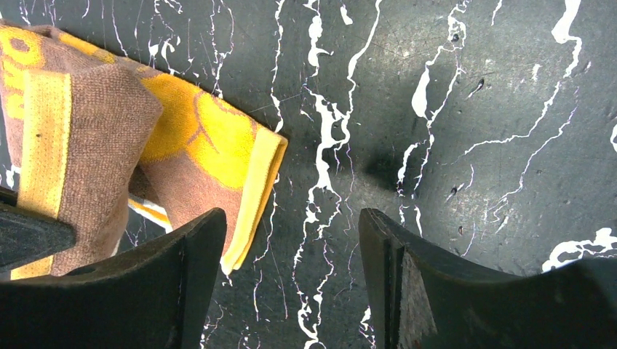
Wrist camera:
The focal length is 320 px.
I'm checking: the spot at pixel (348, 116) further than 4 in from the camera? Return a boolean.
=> true
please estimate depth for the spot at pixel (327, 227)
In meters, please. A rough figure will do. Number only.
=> 0.23
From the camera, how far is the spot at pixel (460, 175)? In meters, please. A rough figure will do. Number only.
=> 0.19
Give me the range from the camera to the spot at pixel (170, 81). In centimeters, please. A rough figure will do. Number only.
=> 23
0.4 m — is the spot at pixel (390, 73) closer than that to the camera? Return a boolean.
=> true
